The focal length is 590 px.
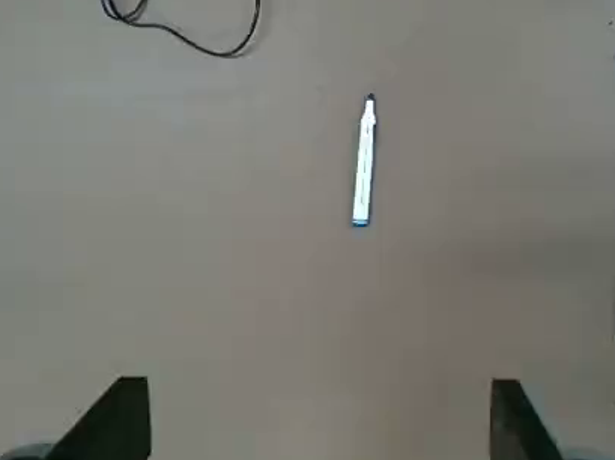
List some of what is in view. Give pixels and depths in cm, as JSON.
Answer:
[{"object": "marker", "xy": [363, 163], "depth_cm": 59.6}]

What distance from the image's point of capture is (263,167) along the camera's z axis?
61.5 cm

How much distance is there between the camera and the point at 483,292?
2.004ft

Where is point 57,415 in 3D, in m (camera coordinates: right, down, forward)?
(-0.282, 0.210, 0.696)

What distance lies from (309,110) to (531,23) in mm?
240

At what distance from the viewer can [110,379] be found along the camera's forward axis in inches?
26.75

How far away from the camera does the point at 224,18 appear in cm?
59.3

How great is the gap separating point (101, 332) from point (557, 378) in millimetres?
501

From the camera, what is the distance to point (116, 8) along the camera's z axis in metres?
0.605

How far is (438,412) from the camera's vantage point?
2.101 ft

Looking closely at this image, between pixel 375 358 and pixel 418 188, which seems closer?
pixel 418 188

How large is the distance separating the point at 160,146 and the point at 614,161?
472 millimetres

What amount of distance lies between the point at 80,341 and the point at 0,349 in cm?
9.4

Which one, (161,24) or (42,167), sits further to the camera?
(42,167)

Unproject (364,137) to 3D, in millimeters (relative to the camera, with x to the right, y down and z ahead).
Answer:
(59, -95, 591)

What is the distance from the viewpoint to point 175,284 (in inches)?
25.60

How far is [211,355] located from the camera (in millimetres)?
659
